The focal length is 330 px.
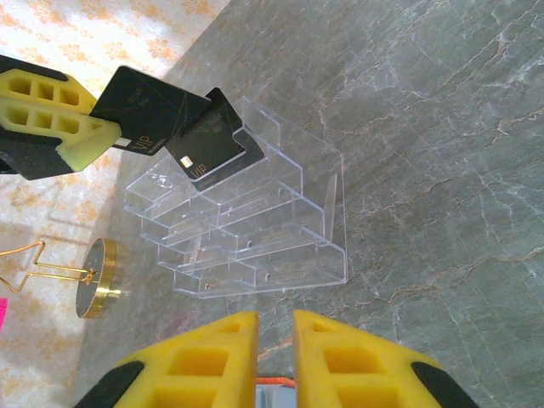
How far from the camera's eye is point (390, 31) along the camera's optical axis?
0.262 m

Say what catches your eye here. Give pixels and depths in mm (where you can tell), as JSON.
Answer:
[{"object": "dark credit card", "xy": [144, 109], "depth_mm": 203}, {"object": "clear tray", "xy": [255, 238]}]

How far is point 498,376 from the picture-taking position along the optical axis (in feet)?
0.505

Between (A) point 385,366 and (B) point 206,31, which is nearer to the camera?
(A) point 385,366

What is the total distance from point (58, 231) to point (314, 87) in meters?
0.692

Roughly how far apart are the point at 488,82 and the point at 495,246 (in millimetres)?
97

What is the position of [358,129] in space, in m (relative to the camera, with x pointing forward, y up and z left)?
(0.260, 0.056, -0.065)

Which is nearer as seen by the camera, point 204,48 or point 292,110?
point 292,110

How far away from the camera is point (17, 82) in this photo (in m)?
0.185

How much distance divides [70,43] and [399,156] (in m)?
0.723

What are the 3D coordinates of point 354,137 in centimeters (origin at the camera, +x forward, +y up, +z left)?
(26.0, 5.0, -6.2)

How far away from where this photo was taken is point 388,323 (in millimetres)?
200

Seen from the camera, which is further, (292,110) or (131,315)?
(131,315)

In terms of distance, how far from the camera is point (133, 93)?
0.622ft

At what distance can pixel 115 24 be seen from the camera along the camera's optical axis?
61.3 cm

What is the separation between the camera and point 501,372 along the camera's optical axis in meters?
0.153

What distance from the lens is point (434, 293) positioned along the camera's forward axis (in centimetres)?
18.5

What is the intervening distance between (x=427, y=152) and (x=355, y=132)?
0.065 metres
